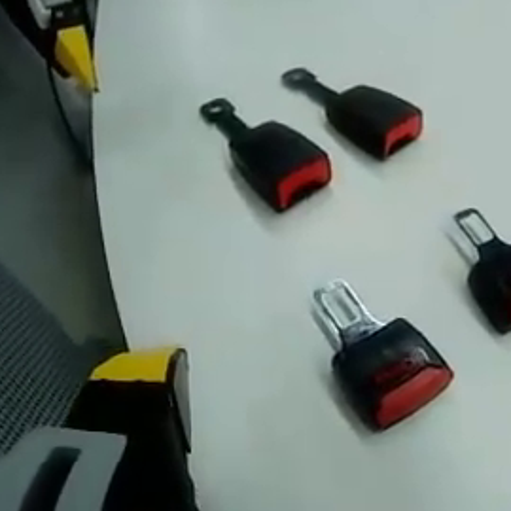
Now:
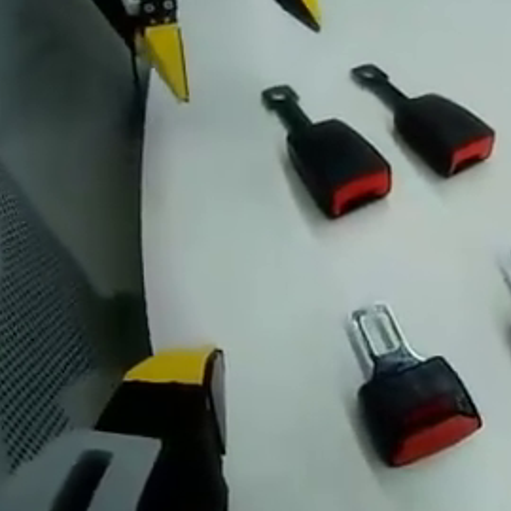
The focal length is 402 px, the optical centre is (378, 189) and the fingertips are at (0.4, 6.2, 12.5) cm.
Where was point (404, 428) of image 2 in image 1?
[380, 389]
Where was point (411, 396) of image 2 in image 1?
[381, 360]
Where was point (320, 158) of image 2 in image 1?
[262, 158]
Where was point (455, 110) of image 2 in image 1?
[382, 97]
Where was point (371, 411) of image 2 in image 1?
[347, 380]
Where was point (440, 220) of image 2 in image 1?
[381, 198]
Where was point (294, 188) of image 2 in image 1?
[241, 189]
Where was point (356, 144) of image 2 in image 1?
[293, 140]
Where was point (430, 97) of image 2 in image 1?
[358, 89]
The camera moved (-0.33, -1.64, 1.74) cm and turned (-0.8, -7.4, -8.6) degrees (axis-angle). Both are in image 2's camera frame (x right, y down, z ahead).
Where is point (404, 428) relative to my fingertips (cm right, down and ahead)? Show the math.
In image 1: (380, 389)
Lens distortion: too large to triangulate
Estimated depth ≈ 16.1 cm
Right of the camera ≈ 1.2 cm
Down from the camera ≈ 11.0 cm
Offset = (right, down, depth) - fingertips = (1.2, 11.0, 16.1) - (0.4, 6.2, 12.5) = (0.8, 4.8, 3.6) cm
Between the fingers? no
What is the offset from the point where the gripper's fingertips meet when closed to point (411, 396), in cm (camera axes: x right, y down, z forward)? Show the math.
In image 1: (381, 360)
Lens distortion: too large to triangulate
Estimated depth ≈ 17.3 cm
Right of the camera ≈ 1.6 cm
Down from the camera ≈ 9.9 cm
Offset = (right, down, depth) - fingertips = (1.6, 9.9, 17.3) - (0.4, 6.2, 12.5) = (1.2, 3.7, 4.8) cm
Between the fingers? no
